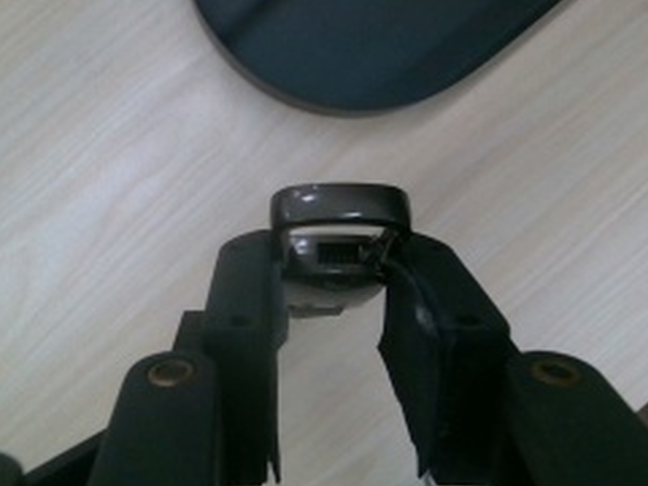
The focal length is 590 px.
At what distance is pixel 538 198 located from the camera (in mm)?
286

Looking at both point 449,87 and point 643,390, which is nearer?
point 449,87

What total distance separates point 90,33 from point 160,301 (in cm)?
12.5

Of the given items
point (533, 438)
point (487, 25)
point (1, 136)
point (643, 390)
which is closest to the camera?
point (533, 438)

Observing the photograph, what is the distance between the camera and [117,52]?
0.839 ft

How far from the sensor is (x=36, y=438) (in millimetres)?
266

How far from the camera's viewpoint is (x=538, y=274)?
0.289 meters

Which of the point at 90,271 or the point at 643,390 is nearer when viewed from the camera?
the point at 90,271

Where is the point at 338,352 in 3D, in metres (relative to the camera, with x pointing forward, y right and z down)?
(0.281, 0.007, 0.052)

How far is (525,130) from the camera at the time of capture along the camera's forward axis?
28.2cm

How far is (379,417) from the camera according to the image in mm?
286

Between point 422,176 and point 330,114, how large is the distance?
52 millimetres

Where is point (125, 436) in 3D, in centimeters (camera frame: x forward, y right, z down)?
(5.9, -2.0, 2.0)

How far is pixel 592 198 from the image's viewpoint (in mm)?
289

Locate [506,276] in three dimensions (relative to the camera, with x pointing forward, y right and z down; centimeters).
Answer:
(28.7, 8.6, 1.6)

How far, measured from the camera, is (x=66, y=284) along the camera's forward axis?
262 millimetres

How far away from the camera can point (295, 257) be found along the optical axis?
107 mm

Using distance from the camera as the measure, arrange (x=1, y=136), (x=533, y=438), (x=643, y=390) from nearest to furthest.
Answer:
(x=533, y=438)
(x=1, y=136)
(x=643, y=390)

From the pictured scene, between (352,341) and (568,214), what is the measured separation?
0.391 feet

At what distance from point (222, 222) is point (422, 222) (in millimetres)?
93

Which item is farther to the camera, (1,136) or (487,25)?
(487,25)

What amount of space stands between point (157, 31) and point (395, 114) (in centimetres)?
11.4

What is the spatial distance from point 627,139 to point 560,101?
0.038 metres
